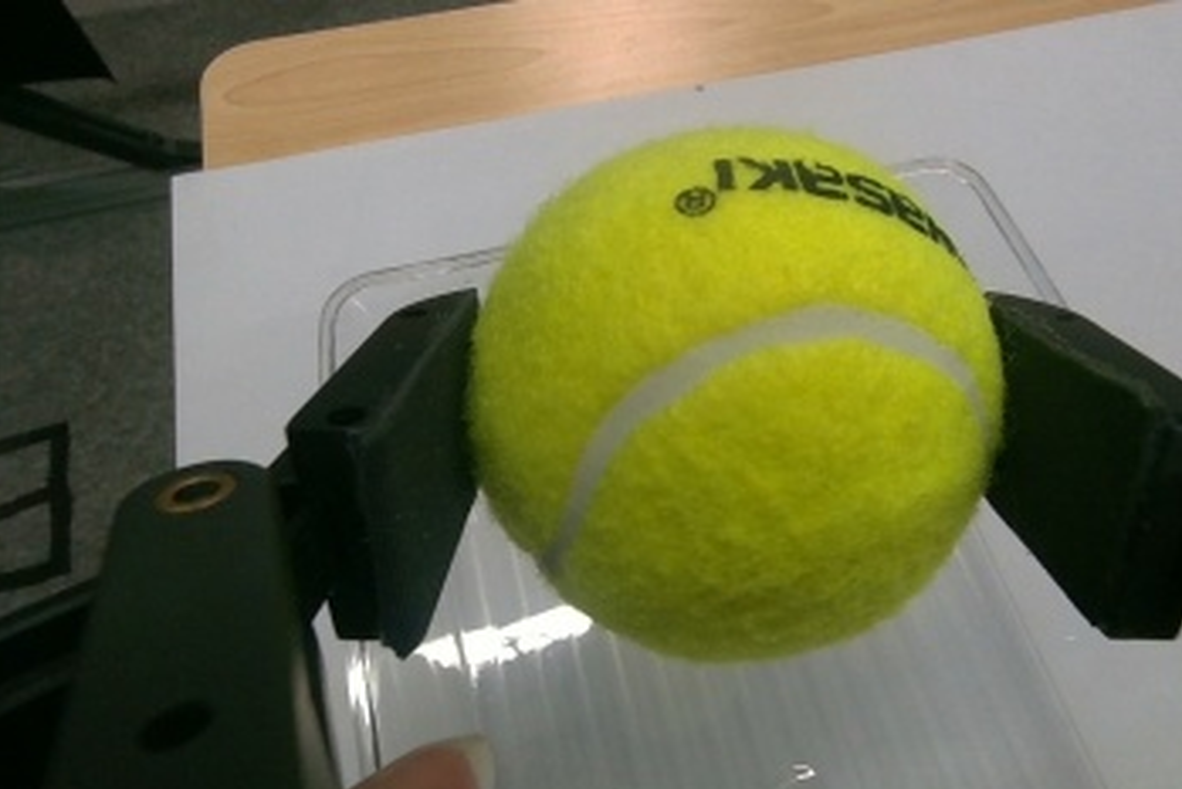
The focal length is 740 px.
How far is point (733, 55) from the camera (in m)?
0.334
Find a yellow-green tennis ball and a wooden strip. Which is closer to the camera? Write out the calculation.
Yellow-green tennis ball: at (736, 384), depth ≈ 6.1 cm
Wooden strip: at (313, 93), depth ≈ 31.4 cm
Compare the depths: 6.1 < 31.4
Closer: yellow-green tennis ball
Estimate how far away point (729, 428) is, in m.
0.062
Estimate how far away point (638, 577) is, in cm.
7.0
